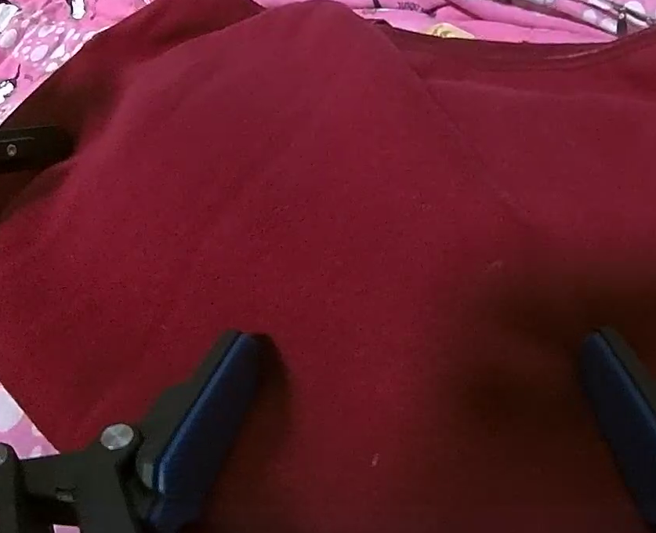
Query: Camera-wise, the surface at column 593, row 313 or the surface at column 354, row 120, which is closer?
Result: the surface at column 593, row 313
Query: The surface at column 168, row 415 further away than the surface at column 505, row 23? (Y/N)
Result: N
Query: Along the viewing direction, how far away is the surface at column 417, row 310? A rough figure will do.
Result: 11 centimeters
